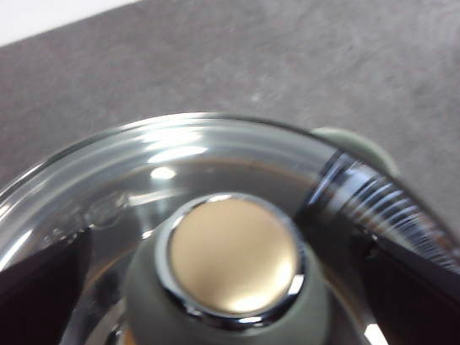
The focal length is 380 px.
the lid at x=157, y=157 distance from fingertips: 102 millimeters.
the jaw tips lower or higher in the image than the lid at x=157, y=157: Lower.
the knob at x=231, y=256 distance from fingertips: 14 millimeters.
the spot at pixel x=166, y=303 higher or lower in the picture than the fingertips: Lower.
